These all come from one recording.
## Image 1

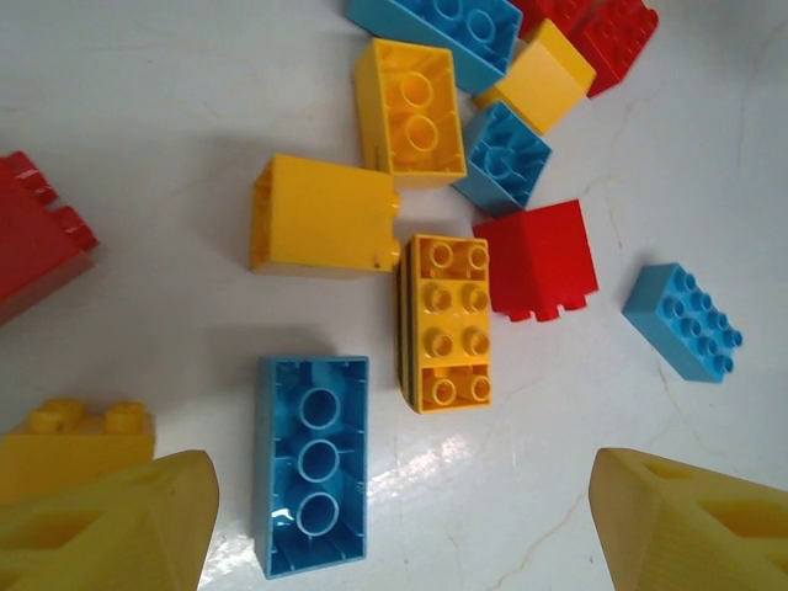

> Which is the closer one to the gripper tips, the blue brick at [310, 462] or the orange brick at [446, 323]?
blue brick
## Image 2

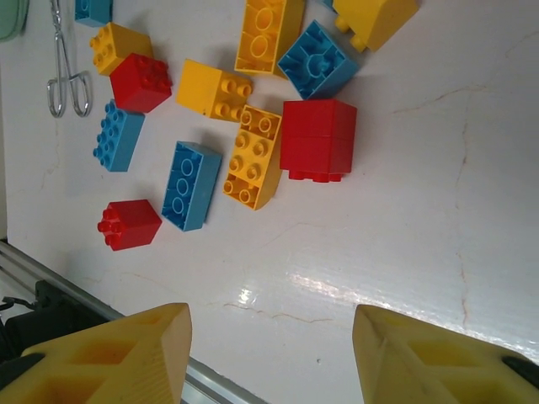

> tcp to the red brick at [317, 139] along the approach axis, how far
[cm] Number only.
10.3
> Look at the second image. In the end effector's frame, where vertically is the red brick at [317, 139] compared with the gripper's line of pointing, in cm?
2.3 up
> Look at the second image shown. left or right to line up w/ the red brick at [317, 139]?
right
